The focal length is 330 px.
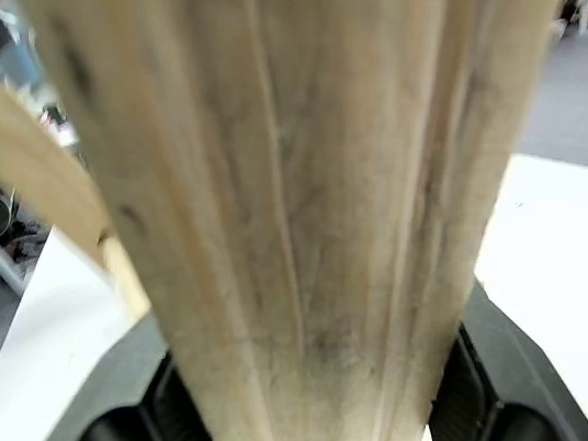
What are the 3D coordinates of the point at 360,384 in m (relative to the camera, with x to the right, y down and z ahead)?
(0.012, 0.030, 0.058)

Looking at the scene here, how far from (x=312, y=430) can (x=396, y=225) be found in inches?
1.91

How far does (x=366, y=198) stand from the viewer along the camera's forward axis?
0.157 ft

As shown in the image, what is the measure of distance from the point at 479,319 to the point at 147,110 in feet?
0.226

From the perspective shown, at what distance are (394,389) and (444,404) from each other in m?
0.011

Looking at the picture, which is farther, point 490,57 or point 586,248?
point 586,248

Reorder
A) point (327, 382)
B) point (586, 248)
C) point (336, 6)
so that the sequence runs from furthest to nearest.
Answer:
point (586, 248)
point (327, 382)
point (336, 6)

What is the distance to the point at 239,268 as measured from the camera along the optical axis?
0.175ft

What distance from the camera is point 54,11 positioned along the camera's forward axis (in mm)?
42

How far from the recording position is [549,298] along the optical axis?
258 millimetres

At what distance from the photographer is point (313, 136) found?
4.7 cm

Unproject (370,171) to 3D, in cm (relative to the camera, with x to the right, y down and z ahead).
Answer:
(1.1, -0.7, 4.7)

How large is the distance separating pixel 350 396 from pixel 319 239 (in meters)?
0.032

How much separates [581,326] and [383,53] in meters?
0.293

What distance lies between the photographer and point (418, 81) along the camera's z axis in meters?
0.042

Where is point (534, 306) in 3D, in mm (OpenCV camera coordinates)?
(195, 70, 255)

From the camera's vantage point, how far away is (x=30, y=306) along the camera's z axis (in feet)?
1.599

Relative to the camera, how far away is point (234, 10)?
1.52 inches

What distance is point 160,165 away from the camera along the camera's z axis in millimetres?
46

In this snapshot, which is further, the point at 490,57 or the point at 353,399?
the point at 353,399

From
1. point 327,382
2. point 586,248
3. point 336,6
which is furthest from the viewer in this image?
point 586,248
